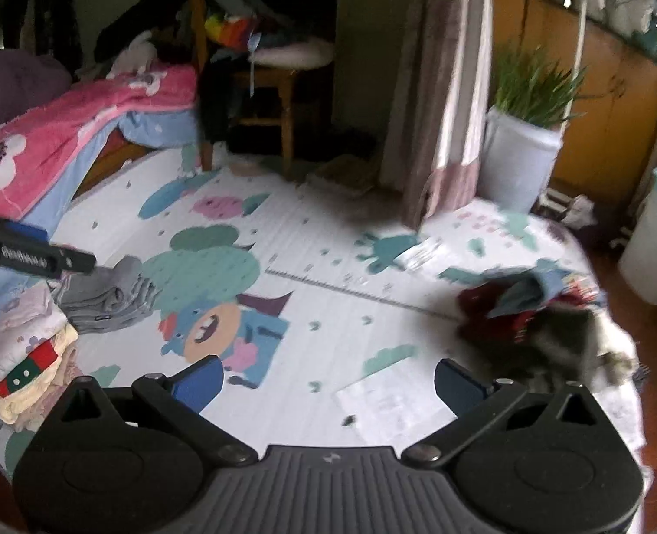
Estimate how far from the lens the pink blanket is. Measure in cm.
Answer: 61.8 cm
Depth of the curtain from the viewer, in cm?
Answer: 64.1 cm
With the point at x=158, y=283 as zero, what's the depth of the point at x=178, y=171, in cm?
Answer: 39.1 cm
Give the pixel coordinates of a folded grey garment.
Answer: x=112, y=297
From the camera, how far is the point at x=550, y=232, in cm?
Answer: 104.6 cm
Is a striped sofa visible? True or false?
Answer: False
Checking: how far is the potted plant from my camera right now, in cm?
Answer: 93.5 cm
